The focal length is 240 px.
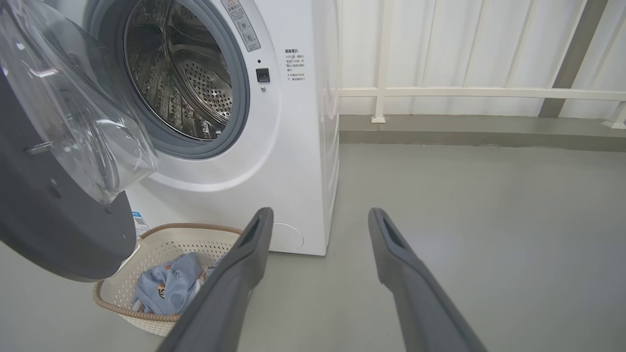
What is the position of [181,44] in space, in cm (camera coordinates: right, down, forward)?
(-37.6, -38.0, 70.2)

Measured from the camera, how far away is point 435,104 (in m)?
1.281

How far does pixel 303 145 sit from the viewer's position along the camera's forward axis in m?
0.445

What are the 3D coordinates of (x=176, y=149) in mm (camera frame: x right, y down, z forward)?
(-293, -54, 531)

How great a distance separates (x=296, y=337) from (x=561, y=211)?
84.6 cm

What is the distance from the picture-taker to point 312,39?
0.348 meters

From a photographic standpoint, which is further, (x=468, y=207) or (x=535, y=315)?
(x=468, y=207)

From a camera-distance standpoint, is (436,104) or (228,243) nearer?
(228,243)

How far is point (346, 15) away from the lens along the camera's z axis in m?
1.072

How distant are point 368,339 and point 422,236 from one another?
32.3 cm

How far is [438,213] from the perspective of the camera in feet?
2.423

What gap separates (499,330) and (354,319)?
0.913ft

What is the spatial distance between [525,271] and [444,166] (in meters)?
0.496

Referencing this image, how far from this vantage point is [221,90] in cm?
77.0

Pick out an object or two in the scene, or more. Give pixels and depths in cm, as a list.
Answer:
- white fence (479, 91): 107.2 cm
- white wall (439, 43): 107.2 cm
- low grey step (464, 129): 111.8 cm
- darker post (572, 59): 100.5 cm

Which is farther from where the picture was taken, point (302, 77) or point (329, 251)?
point (329, 251)

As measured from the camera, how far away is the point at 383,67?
1.106m

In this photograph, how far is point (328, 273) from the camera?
1.933 ft
